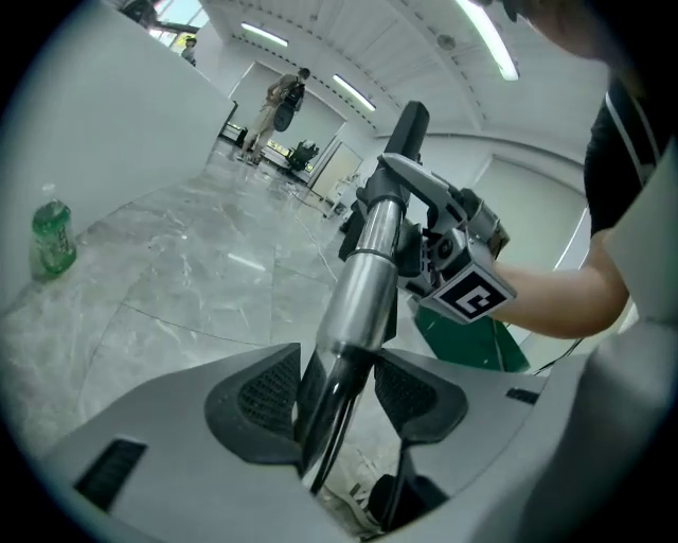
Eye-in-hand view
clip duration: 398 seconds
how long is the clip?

398 seconds

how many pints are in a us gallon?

there are 8 pints in a us gallon.

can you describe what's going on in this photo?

a gripper's jaws are around a shiny metal tube with dark parts, and a second device with a black and white marker is on the tube too, near someone's bare forearm. it's a bright indoor space with a glossy marbled floor and strip lights on the ceiling. another person is standing further back in the room.

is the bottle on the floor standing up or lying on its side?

it's standing upright.

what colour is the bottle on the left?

the bottle is green.

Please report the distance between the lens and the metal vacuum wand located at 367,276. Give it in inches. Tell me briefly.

Roughly 3.8 inches from the viewpoint.

